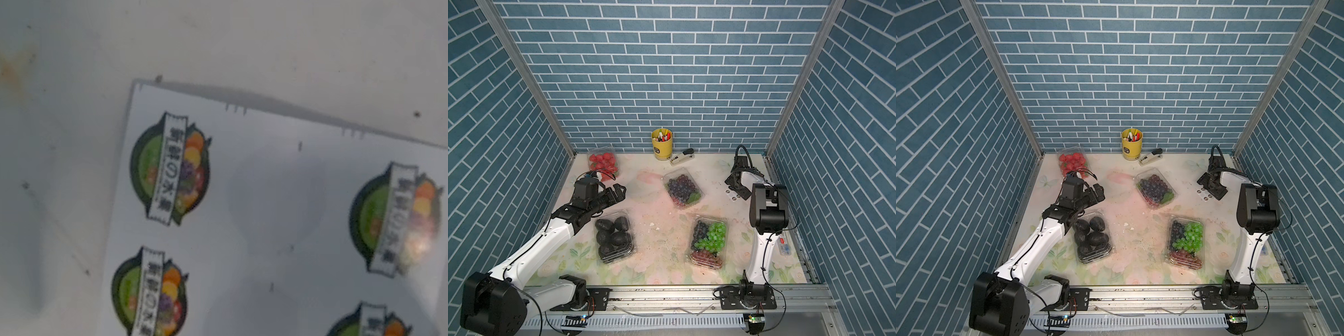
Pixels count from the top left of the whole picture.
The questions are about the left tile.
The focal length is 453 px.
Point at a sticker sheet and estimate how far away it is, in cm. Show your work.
Location: (270, 264)
Opposite edges: (98, 294), (440, 332)
Apparent size = √((440 - 98)² + (332 - 294)²) = 344 px
Real size ≈ 8.0 cm
Distance = focal length × real size / apparent size = 453 × 8.0 / 344 = 10.5 cm
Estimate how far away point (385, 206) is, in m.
0.100
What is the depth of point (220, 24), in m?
0.104
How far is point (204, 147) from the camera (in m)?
0.106
